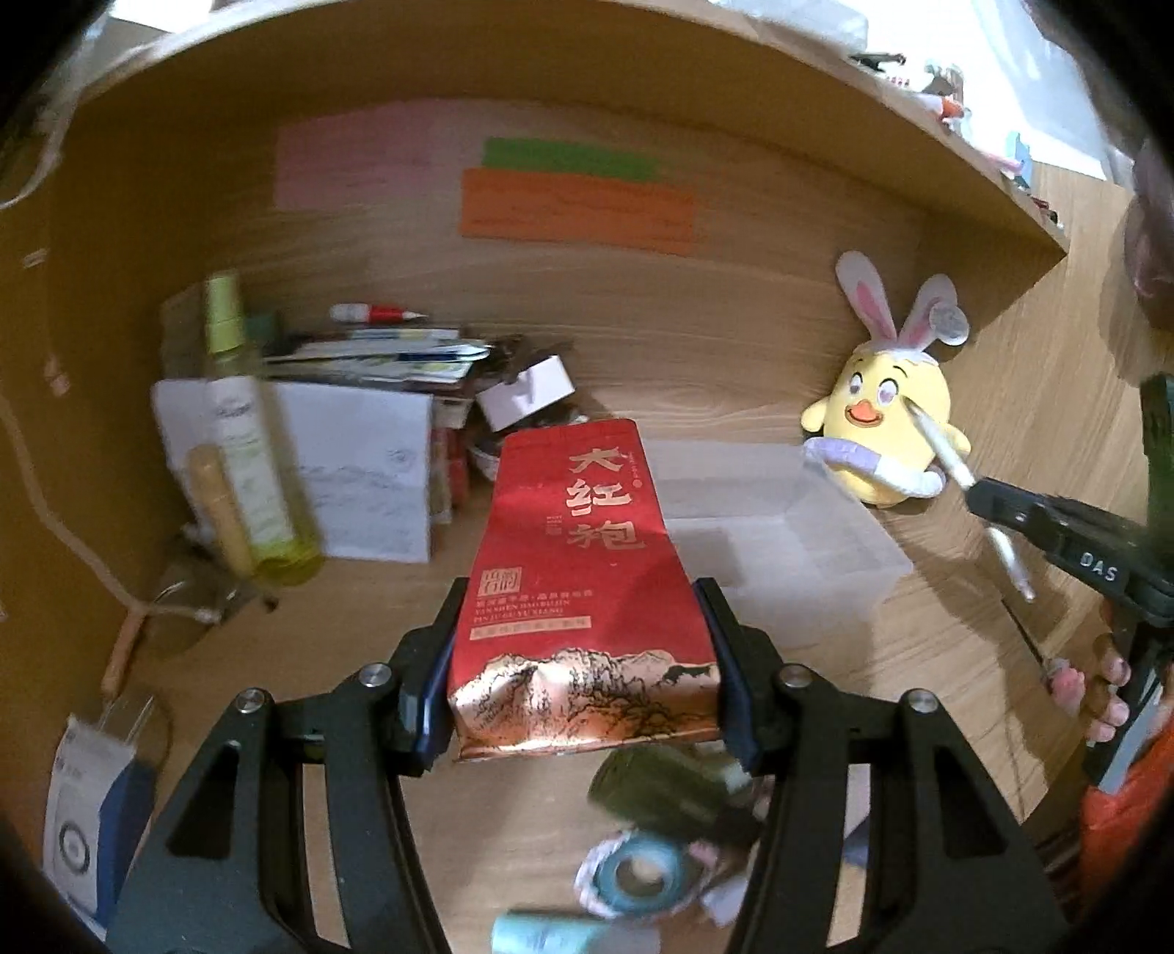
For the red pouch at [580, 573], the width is 51 mm.
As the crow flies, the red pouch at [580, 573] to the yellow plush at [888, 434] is 411 mm.
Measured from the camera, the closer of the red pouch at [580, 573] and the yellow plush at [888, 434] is the red pouch.
